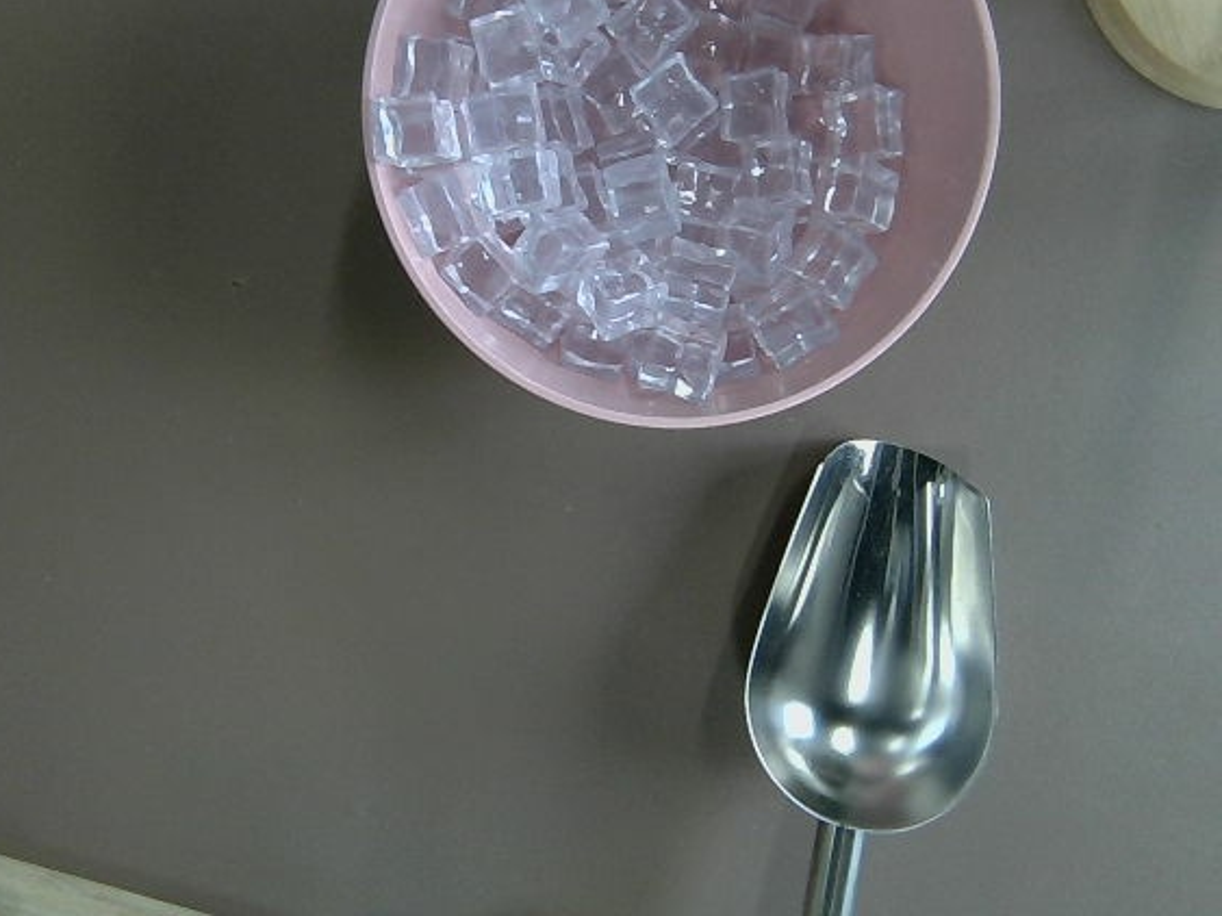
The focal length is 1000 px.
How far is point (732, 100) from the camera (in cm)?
36.5
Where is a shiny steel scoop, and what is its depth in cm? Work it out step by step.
Position in the image: (871, 665)
Endpoints: (871, 441), (871, 830)
Apparent size = 830 − 441 = 389 px
Real size ≈ 15.0 cm
Distance = focal length × real size ÷ apparent size = 1000 × 15.0 ÷ 389 = 38.6 cm
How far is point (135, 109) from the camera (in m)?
0.412
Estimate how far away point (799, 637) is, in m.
0.401
